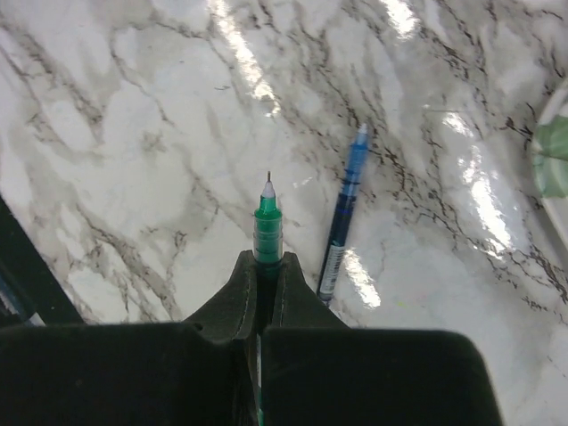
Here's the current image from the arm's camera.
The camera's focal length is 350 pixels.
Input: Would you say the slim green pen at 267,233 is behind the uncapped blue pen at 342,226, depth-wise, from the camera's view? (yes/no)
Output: no
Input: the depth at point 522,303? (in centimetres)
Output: 17.3 centimetres
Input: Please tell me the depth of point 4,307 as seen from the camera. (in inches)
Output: 11.5 inches
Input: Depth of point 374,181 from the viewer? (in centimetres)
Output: 17.5 centimetres
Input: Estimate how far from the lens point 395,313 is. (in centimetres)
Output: 19.5 centimetres
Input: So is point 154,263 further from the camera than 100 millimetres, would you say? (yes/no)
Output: yes
